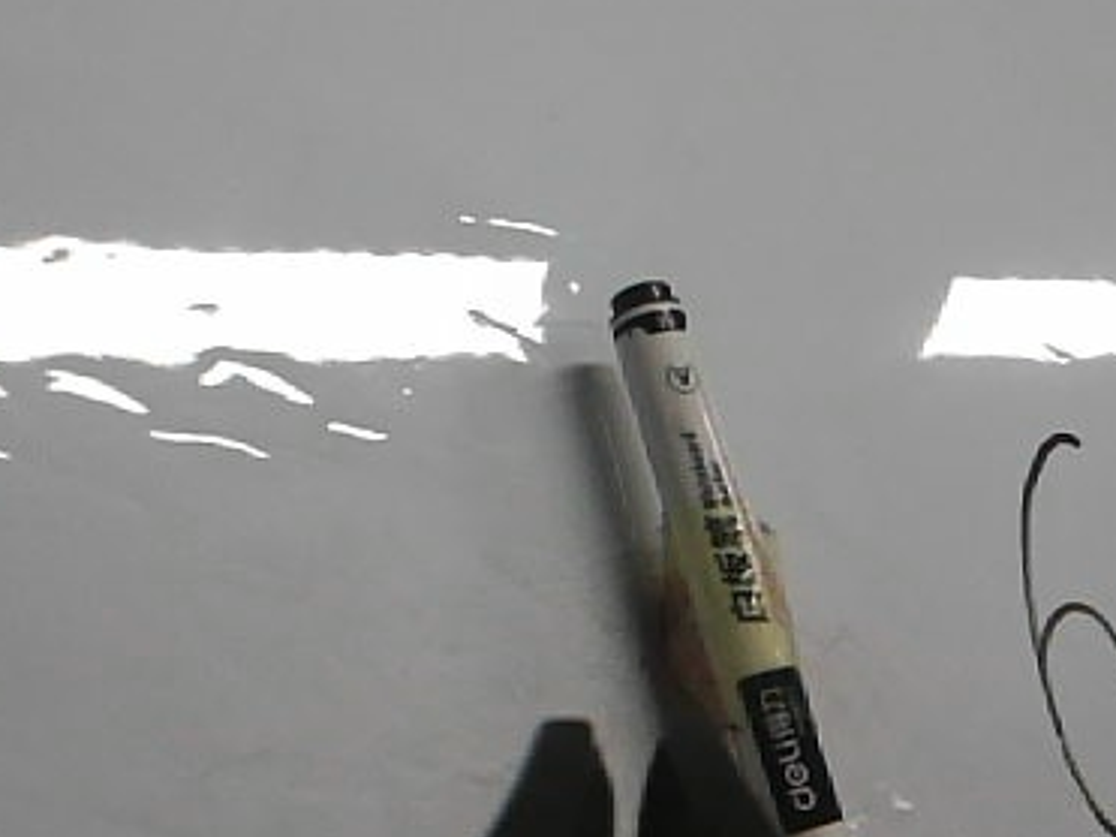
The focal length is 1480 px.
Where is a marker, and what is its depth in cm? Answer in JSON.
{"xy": [714, 546], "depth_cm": 27.5}
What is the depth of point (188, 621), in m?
0.246
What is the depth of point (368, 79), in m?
0.304
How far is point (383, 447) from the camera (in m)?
0.276
